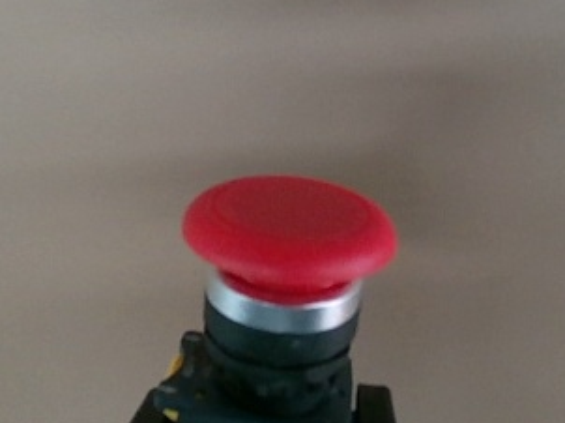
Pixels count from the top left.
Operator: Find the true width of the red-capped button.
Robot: 3.9cm
